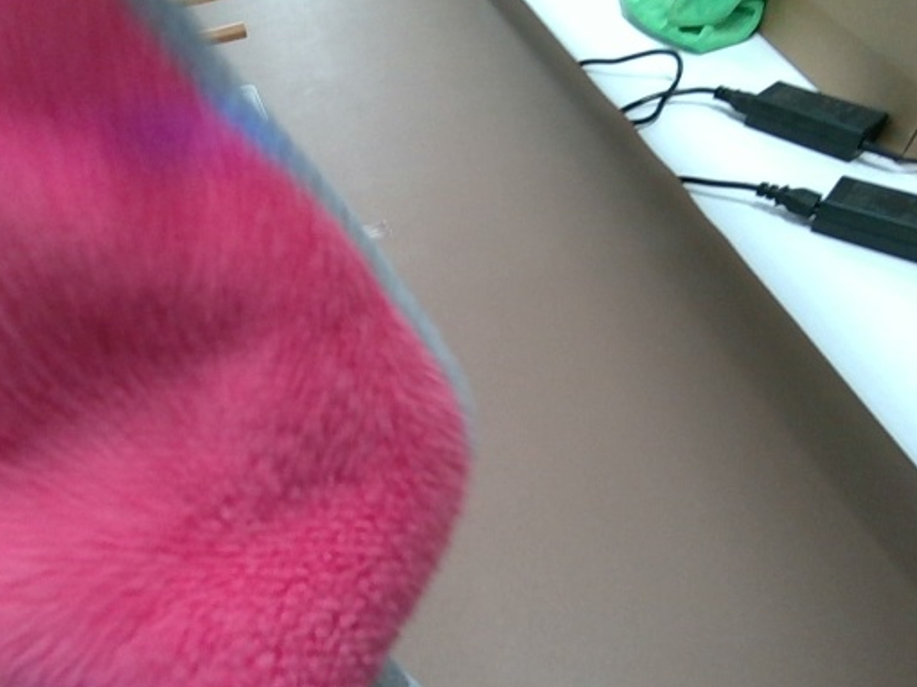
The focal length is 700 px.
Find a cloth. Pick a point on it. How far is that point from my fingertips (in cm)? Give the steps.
Where the fingertips would meet: at (312, 668), depth ≈ 16.4 cm
Cloth: at (691, 15), depth ≈ 77.3 cm
Forward = object depth − fingertip depth = 77.3 − 16.4 = 60.9 cm
Right of the fingertips ≈ 38.4 cm
Down from the fingertips ≈ -50.8 cm
Distance = √(forward² + right² + down²) = √(60.9² + 38.4² + (-50.8)²) = 88.1 cm
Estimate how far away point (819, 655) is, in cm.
36.0
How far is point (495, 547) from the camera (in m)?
0.419
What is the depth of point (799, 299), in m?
0.520
